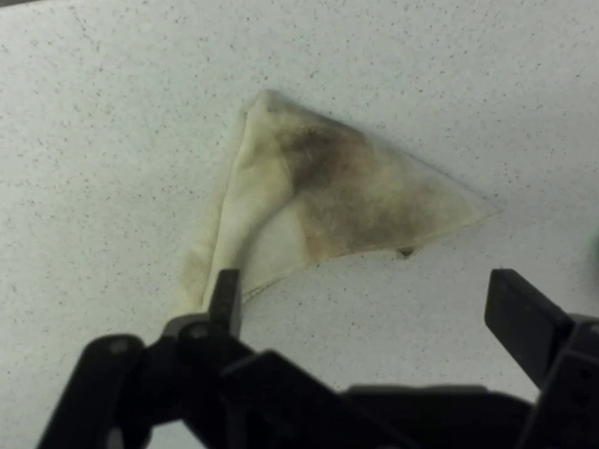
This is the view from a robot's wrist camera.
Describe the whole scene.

A pale cloth with brown and dark stains sits folded on a light, speckled surface. Parts of a black gripper reach in from the bottom and the lower right. The rest of the surface is mostly empty.

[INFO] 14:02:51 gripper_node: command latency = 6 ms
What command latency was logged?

The logged command latency was 6 ms.

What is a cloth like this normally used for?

Wiping and cleaning.

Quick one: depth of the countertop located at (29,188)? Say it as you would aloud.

thirty centimetres

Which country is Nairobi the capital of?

Nairobi is the capital of Kenya.

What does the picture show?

A stained, cream-colored folded cloth lies on a white speckled surface, with black gripper fingers at the bottom of the view.

